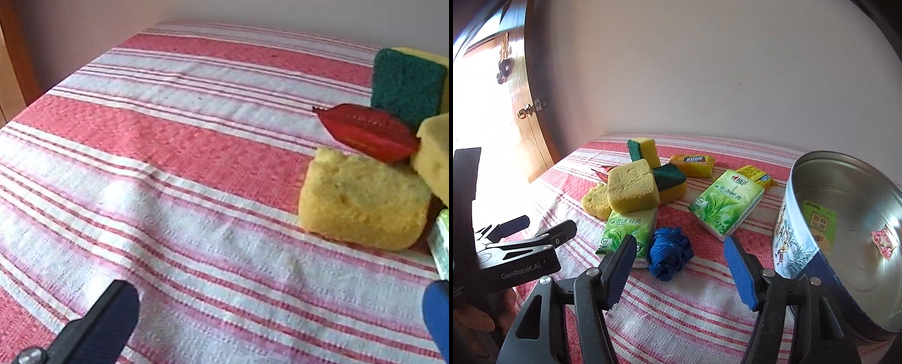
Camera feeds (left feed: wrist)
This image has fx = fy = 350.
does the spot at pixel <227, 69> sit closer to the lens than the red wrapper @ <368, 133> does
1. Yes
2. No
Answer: 2. No
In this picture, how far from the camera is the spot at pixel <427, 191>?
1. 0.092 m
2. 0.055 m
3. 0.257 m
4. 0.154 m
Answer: 4. 0.154 m
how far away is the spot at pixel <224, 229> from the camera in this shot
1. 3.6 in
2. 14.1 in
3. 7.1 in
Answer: 3. 7.1 in
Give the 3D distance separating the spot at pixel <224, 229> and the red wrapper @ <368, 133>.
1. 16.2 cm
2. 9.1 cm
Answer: 2. 9.1 cm
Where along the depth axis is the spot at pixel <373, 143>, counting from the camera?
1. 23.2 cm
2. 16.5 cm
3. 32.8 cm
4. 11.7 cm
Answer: 2. 16.5 cm
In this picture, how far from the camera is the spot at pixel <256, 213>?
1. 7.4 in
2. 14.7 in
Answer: 1. 7.4 in
